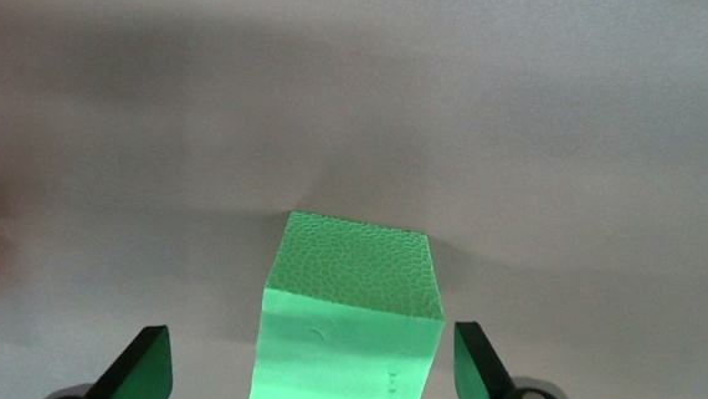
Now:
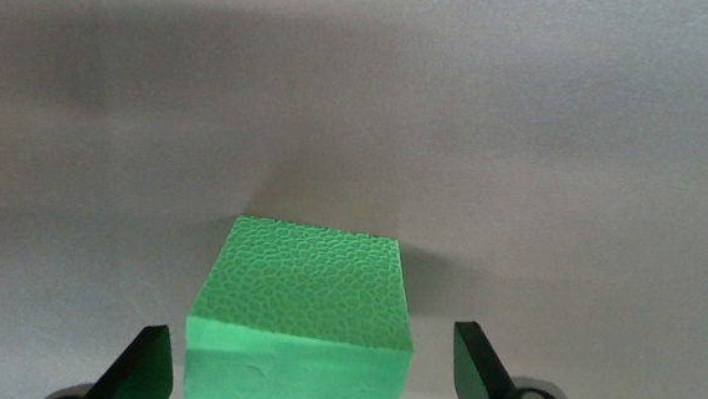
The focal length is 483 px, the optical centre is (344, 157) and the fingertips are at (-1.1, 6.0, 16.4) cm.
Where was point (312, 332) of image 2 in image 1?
[364, 303]
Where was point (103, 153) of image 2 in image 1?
[179, 153]
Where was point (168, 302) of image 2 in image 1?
[226, 286]
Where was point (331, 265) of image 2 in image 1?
[372, 253]
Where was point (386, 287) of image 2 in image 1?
[420, 272]
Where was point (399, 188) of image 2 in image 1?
[429, 190]
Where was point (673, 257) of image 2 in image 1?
[664, 255]
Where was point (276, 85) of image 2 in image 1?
[329, 100]
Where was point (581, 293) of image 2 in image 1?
[583, 284]
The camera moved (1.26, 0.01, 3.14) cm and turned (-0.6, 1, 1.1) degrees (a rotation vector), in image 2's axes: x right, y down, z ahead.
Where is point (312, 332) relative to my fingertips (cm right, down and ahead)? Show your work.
In image 1: (364, 303)
Lens distortion: small
Corrected for the turn = (364, 303) rotated by (0.6, -1, -1.1) degrees = (358, 297)
Disparity in x = 358 - 312 = 46 px
Pixels from centre = 358 - 344 = 14 px
Depth = (focal length * move right - pixels from centre * move ahead) / disparity = (483 * 1.26 - 14 * 3.14) / 46 = (608.58 - 43.96) / 46 = 564.62 / 46 = 12.3 cm
Right of the camera = (x - centre x) * depth / focal length = (312 - 344) * 12.3 / 483 = -0.8 cm
Down from the camera = (y - centre y) * depth / focal length = (332 - 157) * 12.3 / 483 = 4.5 cm
From the fingertips = (right, down, depth) - fingertips = (-0.8, 4.5, 12.3) - (-1.1, 6.0, 16.4) = (0.3, -1.5, -4.1) cm
Between the fingers? no
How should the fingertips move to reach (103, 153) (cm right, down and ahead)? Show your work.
In image 1: (179, 153)
Lens distortion: small
Corrected for the turn = (179, 153) rotated by (0.6, -1, -1.1) degrees = (169, 151)
Disparity in x = 169 - 103 = 66 px
Pixels from centre = 169 - 344 = -175 px
Depth = (focal length * move right - pixels from centre * move ahead) / disparity = (483 * 1.26 - (-175) * 3.14) / 66 = (608.58 - (-549.5)) / 66 = 1158.08 / 66 = 17.5 cm
Right of the camera = (x - centre x) * depth / focal length = (103 - 344) * 17.5 / 483 = -8.7 cm
Down from the camera = (y - centre y) * depth / focal length = (153 - 157) * 17.5 / 483 = -0.1 cm
From the fingertips = (right, down, depth) - fingertips = (-8.7, -0.1, 17.5) - (-1.1, 6.0, 16.4) = (-7.6, -6.1, 1.1) cm
Between the fingers? no
